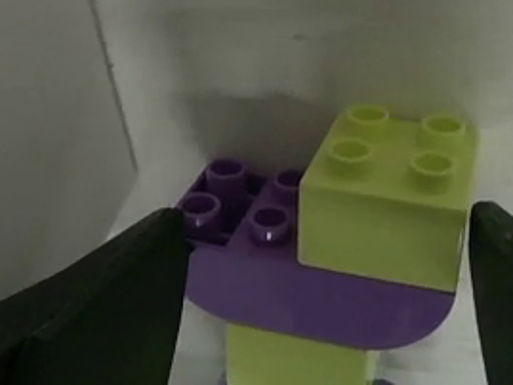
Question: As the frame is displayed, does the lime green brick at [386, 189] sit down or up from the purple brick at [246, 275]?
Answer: up

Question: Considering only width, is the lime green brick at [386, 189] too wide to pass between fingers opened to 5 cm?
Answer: nope

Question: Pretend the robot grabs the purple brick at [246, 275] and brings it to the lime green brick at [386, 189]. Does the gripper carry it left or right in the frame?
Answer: right

